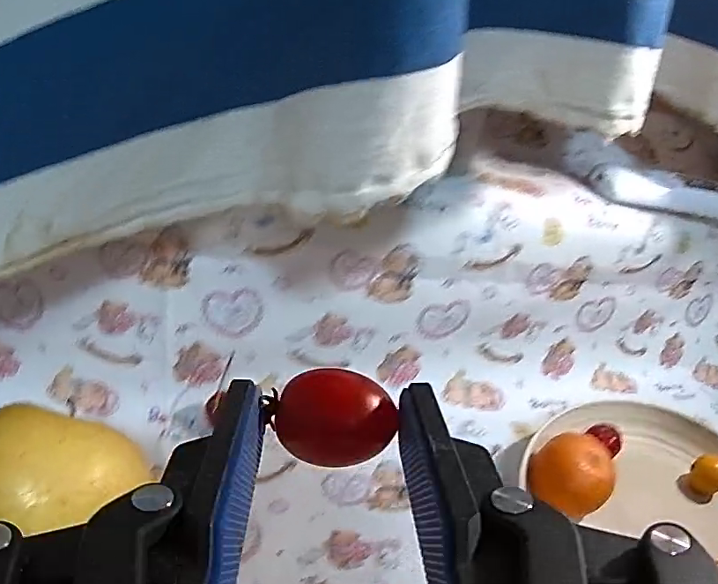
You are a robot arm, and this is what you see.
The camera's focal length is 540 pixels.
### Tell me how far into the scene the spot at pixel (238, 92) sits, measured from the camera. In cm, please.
21.6

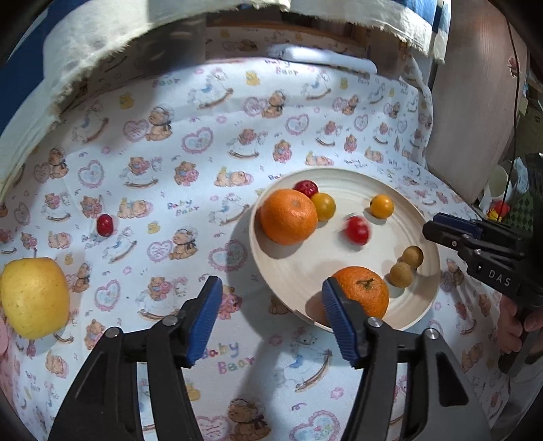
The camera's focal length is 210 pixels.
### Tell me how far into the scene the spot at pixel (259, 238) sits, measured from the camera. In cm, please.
17.8

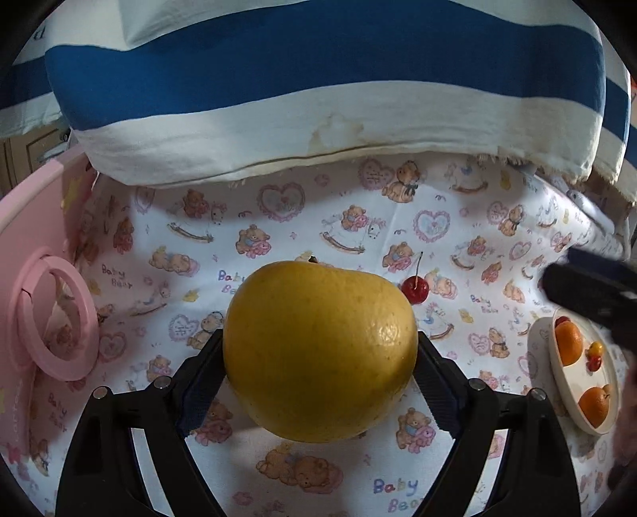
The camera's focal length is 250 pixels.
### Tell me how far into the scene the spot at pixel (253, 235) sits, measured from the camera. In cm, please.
19.5

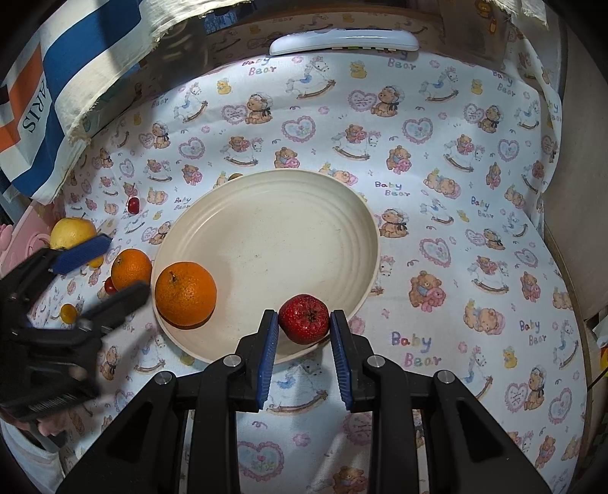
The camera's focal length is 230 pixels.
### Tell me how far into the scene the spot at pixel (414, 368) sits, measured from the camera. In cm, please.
12.9

